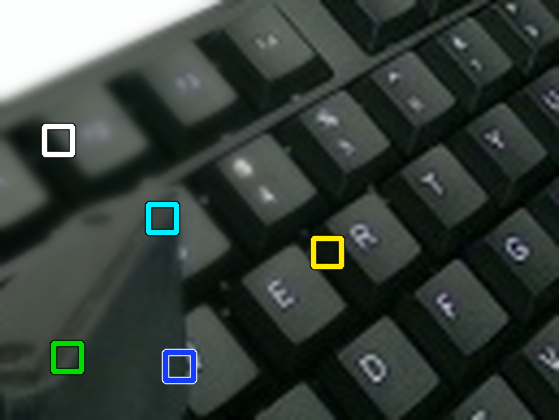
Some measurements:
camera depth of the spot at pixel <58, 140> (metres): 0.155
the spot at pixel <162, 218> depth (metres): 0.096
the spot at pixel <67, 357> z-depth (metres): 0.073
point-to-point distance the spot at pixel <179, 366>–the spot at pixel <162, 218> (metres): 0.018
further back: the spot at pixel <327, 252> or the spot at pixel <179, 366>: spot at pixel <327, 252>
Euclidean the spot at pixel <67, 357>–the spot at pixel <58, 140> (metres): 0.088
